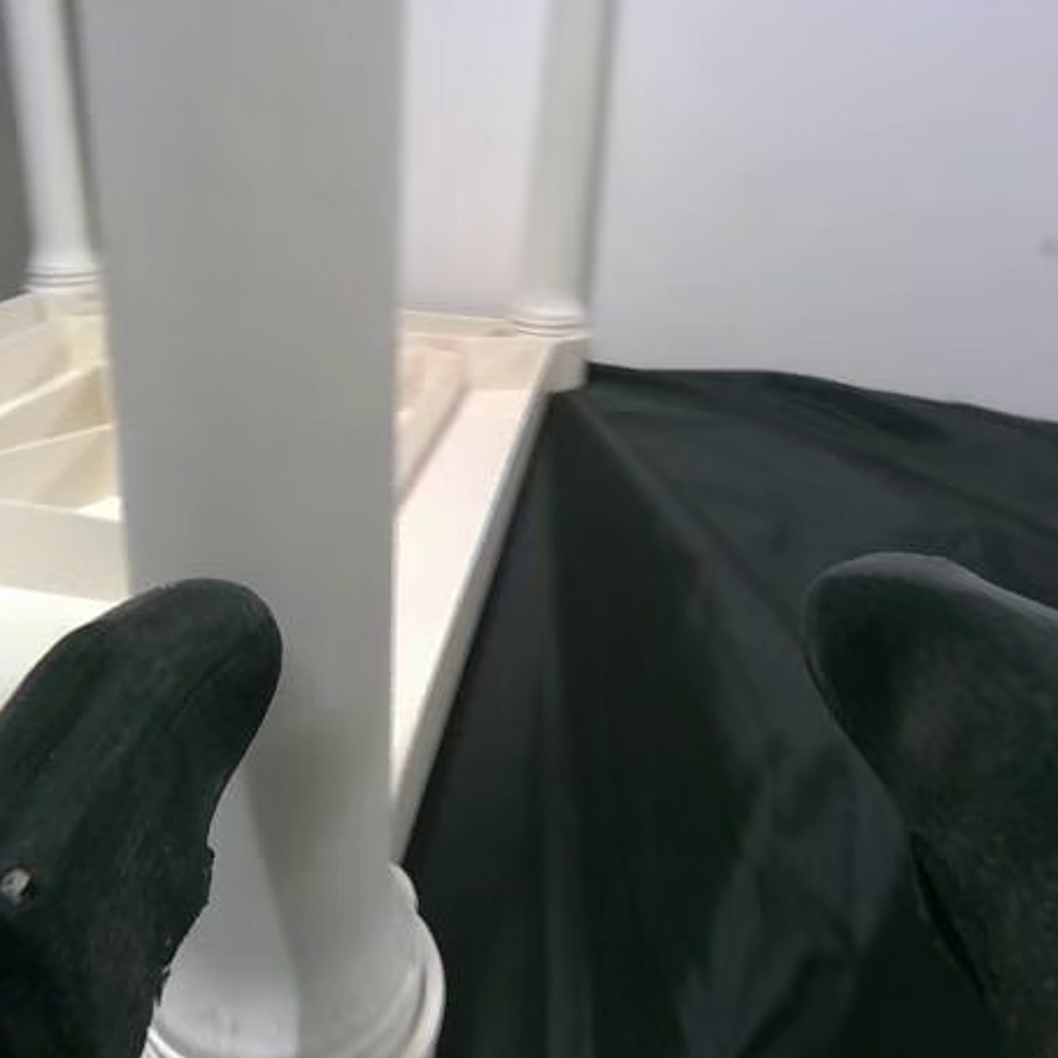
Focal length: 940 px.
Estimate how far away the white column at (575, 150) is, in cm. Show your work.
Actual span ≈ 3.7 cm
Endpoints: (534, 146), (601, 153)
Span in pixels = √((601 - 534)² + (153 - 146)²) = 67 px
Depth = focal length · actual span / span in pixels = 940 · 3.7 / 67 = 51.9 cm
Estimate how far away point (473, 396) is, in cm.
57.1
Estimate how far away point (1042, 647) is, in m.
0.071
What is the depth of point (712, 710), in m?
0.306
